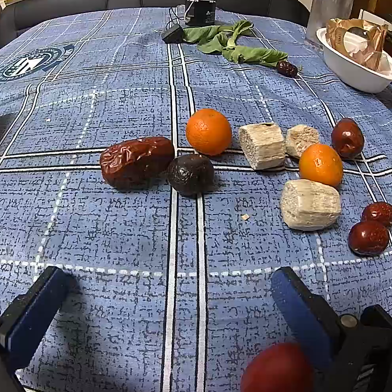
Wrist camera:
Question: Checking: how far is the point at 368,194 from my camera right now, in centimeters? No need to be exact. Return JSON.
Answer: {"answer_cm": 16}

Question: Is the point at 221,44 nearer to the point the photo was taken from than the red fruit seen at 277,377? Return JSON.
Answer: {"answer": false}

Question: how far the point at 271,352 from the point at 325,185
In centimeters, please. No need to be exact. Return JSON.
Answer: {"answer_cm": 9}

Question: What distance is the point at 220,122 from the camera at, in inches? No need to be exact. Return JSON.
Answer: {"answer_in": 6}

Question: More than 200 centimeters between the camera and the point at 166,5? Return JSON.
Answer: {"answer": false}

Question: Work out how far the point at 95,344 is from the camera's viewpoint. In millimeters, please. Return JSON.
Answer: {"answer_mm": 88}

